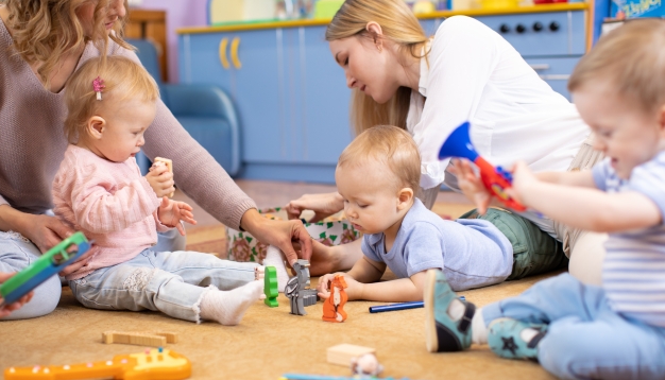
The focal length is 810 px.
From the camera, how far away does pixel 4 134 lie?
1.54 metres

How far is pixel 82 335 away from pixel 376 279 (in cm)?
61

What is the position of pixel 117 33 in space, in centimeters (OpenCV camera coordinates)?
(-44, -32, 163)

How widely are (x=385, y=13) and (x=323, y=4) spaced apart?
2.07 m

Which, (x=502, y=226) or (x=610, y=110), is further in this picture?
(x=502, y=226)

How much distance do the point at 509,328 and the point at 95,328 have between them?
0.69 metres

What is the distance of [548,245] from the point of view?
1.68m

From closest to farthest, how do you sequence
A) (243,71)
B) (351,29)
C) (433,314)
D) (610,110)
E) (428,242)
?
(610,110) < (433,314) < (428,242) < (351,29) < (243,71)

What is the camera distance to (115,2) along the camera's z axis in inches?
57.5

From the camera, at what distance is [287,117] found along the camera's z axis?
3783mm

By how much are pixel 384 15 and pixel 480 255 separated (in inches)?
21.8

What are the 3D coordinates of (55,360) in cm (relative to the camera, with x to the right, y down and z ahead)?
(-41, 25, 118)

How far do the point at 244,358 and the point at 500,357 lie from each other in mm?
366

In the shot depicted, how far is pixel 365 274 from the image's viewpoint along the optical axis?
1.63 metres

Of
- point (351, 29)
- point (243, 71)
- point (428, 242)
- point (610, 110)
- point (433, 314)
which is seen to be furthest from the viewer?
point (243, 71)

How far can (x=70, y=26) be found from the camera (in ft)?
4.77

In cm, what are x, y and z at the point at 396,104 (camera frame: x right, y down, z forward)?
(15, -20, 185)

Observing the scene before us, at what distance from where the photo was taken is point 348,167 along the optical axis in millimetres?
1433

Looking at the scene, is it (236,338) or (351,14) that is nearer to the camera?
(236,338)

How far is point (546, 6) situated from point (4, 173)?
6.81 ft

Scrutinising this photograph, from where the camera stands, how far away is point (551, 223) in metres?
1.65

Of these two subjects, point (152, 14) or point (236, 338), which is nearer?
point (236, 338)

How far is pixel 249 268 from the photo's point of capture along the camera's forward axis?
1.55 meters
